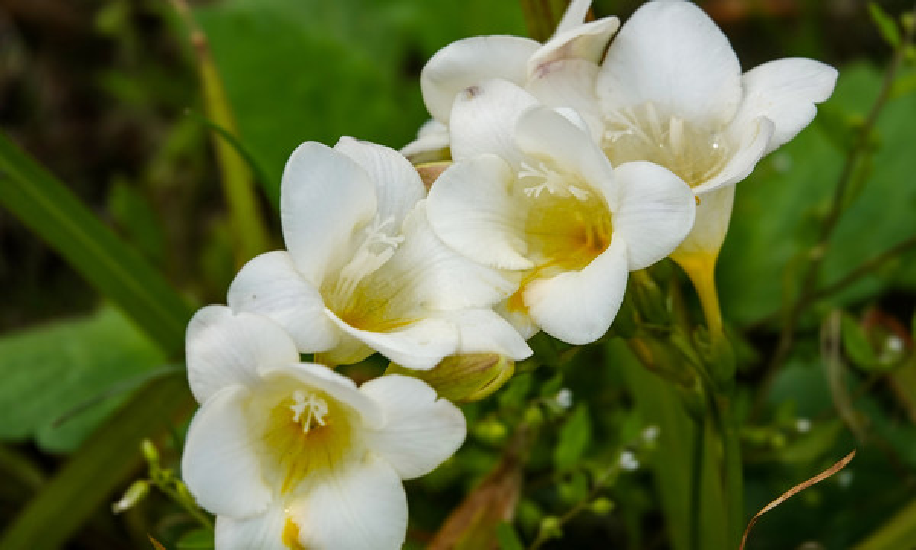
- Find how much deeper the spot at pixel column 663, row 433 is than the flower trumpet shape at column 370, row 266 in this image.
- 0.065m.
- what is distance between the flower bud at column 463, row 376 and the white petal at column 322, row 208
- 0.037m.
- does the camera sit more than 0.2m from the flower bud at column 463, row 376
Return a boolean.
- True
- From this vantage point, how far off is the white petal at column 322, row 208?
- 0.270m.
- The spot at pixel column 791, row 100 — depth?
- 0.284m.
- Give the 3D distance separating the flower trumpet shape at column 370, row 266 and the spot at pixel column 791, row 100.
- 0.081m.
